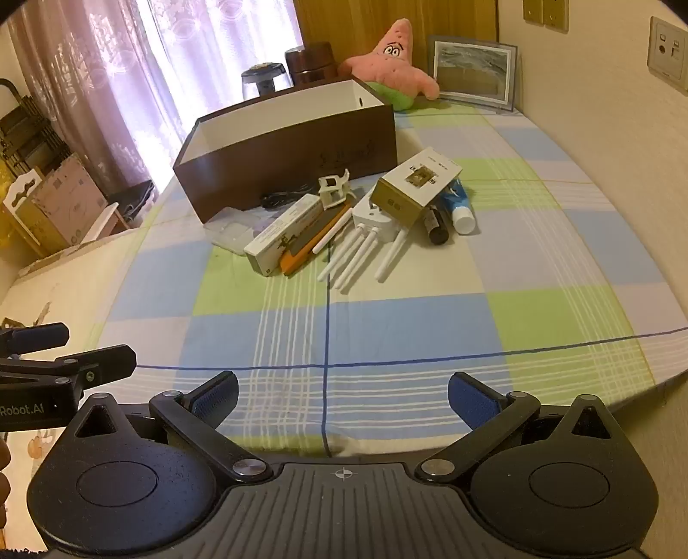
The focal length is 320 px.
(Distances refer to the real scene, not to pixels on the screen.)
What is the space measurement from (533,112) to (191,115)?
1.679 m

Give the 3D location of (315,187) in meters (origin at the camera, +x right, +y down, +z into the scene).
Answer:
(-0.043, -0.171, 0.473)

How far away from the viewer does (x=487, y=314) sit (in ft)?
1.018

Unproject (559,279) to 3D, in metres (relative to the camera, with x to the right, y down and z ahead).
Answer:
(0.254, -0.023, 0.318)

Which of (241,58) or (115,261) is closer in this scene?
(115,261)

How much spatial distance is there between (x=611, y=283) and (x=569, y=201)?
6.62 inches

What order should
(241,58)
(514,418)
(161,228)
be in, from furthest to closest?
(241,58), (161,228), (514,418)

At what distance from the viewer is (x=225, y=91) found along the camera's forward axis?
1.388m

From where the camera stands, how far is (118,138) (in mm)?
1459

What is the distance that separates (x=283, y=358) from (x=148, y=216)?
476 mm

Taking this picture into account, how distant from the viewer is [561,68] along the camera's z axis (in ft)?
1.270

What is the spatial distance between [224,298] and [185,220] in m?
0.236

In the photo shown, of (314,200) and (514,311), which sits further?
(314,200)

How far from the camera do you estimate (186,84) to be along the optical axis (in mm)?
1301

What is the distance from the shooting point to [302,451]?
259 millimetres

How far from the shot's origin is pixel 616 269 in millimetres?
307

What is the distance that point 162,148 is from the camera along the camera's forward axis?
5.210 ft

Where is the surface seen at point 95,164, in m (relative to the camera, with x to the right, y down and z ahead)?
(-1.686, -0.915, 1.562)

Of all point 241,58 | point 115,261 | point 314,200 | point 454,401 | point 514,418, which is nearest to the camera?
point 514,418

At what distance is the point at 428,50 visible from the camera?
1.975ft

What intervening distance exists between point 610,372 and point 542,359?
0.281 feet

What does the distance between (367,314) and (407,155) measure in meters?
0.341

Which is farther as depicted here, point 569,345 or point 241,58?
point 241,58
